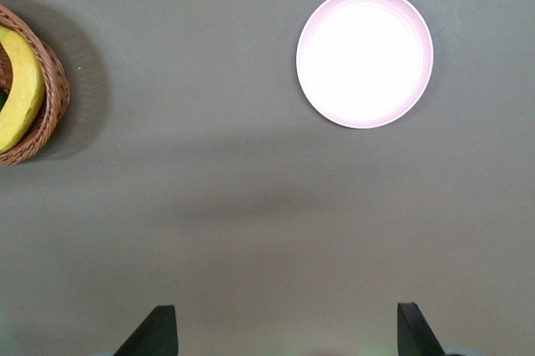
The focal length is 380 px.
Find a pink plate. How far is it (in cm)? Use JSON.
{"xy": [364, 50], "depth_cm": 55.0}
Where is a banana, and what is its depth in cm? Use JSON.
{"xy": [26, 94], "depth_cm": 54.6}
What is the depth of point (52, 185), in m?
0.644
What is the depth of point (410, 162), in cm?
59.5
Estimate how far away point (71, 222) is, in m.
0.659
